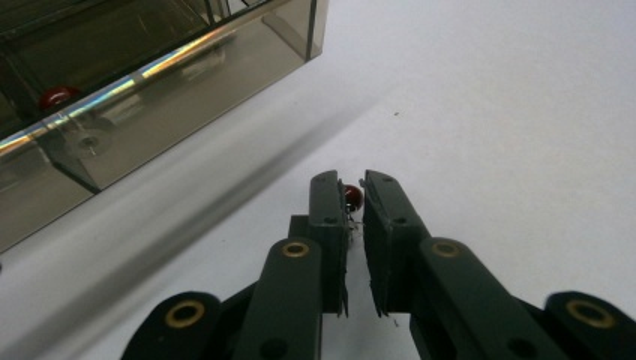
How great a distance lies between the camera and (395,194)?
0.088 meters

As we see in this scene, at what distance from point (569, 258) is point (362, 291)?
3.19 inches

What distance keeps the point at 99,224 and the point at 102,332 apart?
36 millimetres

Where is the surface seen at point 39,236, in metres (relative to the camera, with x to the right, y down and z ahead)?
(-0.095, 0.020, 0.111)

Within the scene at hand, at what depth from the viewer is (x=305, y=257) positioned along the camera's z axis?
0.069m

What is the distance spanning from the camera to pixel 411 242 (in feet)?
0.245

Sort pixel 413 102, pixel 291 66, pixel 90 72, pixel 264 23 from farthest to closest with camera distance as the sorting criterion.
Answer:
1. pixel 413 102
2. pixel 90 72
3. pixel 291 66
4. pixel 264 23

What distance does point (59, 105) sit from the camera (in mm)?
59

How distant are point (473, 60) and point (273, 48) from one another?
0.390ft

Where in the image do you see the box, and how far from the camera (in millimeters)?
(135,83), 65 millimeters

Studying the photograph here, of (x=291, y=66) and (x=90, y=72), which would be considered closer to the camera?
(x=291, y=66)

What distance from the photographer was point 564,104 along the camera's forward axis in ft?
0.504

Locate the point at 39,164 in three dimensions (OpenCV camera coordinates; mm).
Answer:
(-55, -3, 64)

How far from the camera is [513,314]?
0.172ft

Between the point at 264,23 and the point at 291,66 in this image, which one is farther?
the point at 291,66

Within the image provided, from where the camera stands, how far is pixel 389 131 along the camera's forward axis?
5.49 inches

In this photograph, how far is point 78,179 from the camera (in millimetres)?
75

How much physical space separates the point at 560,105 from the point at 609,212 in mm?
54
